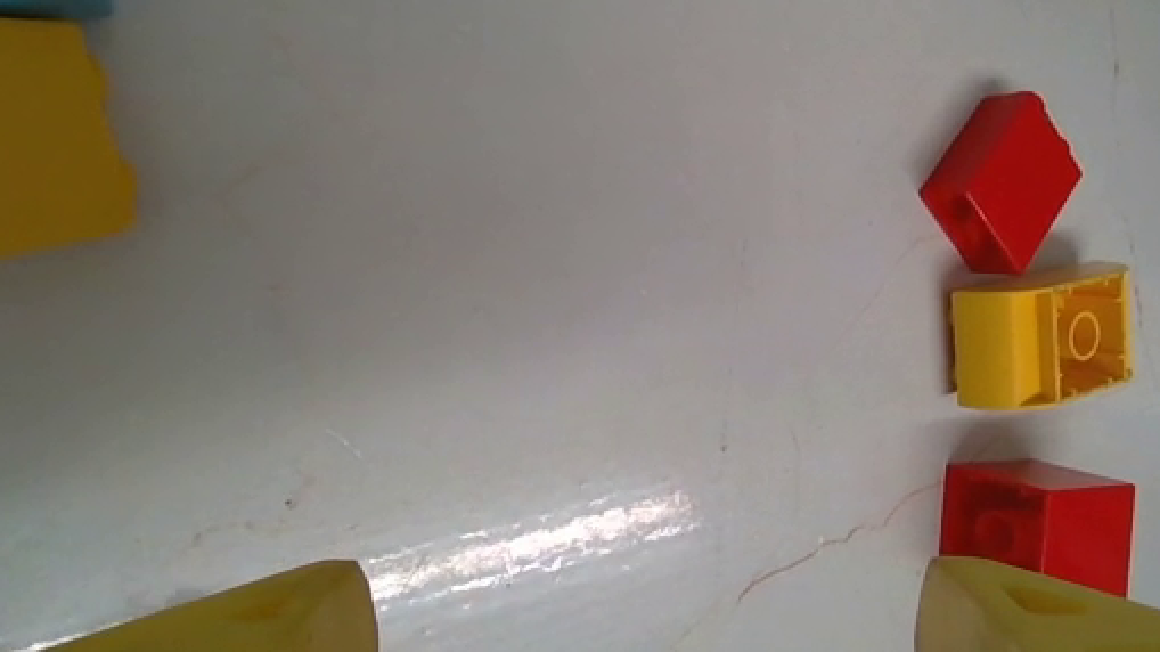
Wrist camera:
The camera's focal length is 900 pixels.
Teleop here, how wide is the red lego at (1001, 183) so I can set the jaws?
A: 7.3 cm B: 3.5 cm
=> B: 3.5 cm
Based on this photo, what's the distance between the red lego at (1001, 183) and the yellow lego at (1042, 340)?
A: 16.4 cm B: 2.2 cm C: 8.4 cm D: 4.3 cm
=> D: 4.3 cm
